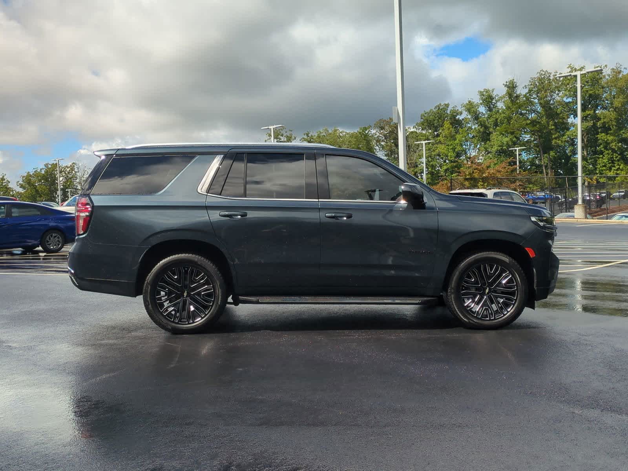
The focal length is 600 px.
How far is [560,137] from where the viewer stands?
69.2 metres

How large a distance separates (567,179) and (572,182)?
1.38 meters

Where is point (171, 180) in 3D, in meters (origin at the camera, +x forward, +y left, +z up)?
(6.48, 1.55, 0.60)

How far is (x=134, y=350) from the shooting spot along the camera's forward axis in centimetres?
585

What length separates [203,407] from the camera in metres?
4.18

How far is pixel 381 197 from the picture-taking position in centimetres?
649

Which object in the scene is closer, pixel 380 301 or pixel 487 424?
pixel 487 424

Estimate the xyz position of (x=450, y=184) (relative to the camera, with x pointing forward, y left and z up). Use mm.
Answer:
(42094, -9621, 3624)

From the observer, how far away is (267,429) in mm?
3744

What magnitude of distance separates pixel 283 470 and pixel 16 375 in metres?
3.00

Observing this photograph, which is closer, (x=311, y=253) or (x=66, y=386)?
(x=66, y=386)

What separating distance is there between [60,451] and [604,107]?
257 feet

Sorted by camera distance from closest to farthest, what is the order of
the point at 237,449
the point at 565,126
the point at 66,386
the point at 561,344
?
the point at 237,449, the point at 66,386, the point at 561,344, the point at 565,126

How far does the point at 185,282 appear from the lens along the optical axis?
648 centimetres

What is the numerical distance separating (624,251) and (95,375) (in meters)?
14.8

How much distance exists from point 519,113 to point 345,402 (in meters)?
66.6

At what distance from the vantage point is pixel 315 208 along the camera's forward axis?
6.35 meters

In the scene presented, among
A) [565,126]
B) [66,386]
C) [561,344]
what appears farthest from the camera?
[565,126]

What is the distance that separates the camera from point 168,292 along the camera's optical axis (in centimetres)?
649

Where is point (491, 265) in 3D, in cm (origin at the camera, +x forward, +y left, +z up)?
(650, -194, -32)

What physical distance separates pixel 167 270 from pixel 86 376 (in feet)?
5.49

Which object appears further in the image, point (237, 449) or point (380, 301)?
point (380, 301)

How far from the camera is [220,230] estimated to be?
634 centimetres
